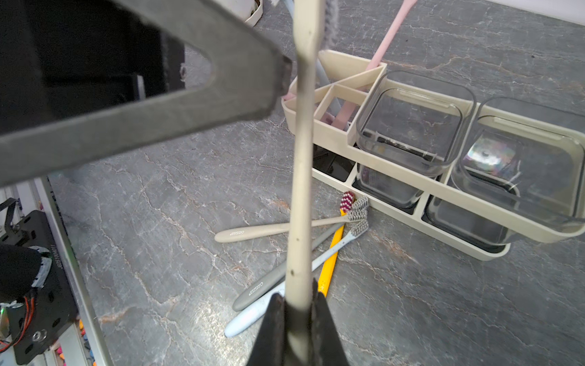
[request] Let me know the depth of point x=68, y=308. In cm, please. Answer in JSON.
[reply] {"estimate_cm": 28.6}
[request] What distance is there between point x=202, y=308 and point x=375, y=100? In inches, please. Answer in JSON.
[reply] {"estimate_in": 10.8}
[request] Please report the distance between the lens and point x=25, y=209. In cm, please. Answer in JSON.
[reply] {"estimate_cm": 37.7}
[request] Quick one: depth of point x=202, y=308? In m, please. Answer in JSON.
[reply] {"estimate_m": 0.262}
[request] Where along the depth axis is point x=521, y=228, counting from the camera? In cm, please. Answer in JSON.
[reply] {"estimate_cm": 15.7}
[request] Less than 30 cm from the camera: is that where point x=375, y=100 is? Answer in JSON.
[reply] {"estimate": true}
